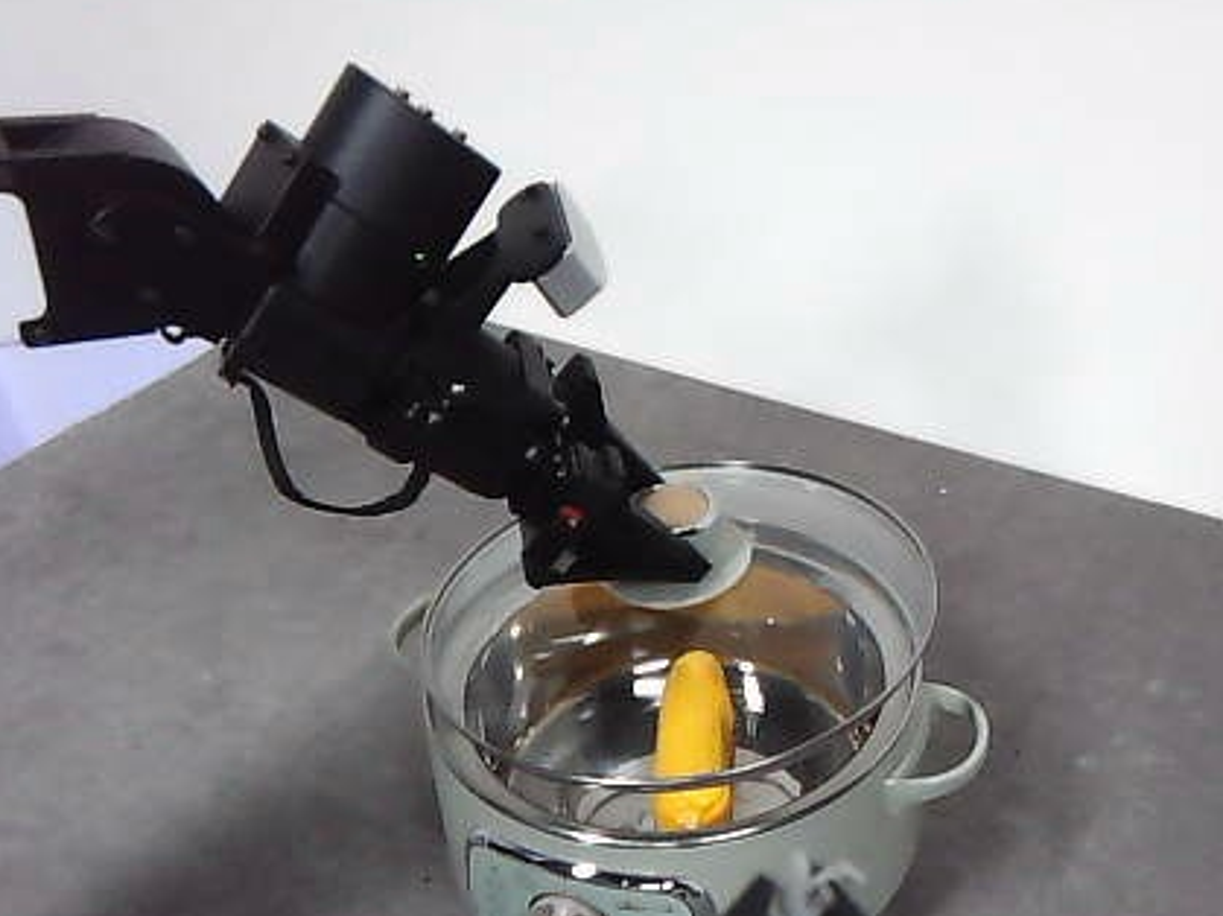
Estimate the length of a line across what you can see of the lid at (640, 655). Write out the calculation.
Real size ≈ 24.2 cm
Edge pixels: (424, 675), (930, 629)
Size in pixels = √((930 − 424)² + (675 − 629)²) = 508 px
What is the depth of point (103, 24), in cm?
113.0
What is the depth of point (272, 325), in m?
0.452
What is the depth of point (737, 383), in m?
1.074
